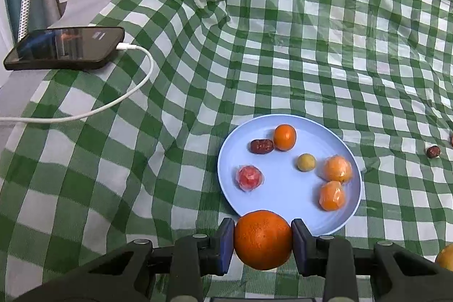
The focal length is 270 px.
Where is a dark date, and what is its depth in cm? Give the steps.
Pixel: (261, 145)
Endpoints: (249, 146), (273, 146)
Size in pixels = 273 − 249 = 24 px
True size ≈ 3.4 cm
Distance = focal length × true size ÷ size in pixels = 270 × 3.4 ÷ 24 = 38.2 cm
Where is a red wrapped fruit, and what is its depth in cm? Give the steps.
Pixel: (249, 177)
Endpoints: (238, 186), (258, 169)
Size in pixels = √((258 − 238)² + (186 − 169)²) = 26 px
True size ≈ 3.3 cm
Distance = focal length × true size ÷ size in pixels = 270 × 3.3 ÷ 26 = 34.3 cm
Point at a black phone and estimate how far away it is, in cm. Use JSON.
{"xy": [65, 48], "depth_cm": 22.1}
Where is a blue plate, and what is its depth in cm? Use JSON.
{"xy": [290, 200], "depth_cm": 34.7}
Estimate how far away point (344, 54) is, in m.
0.55
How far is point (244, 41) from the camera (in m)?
0.54
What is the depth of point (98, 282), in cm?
6.0
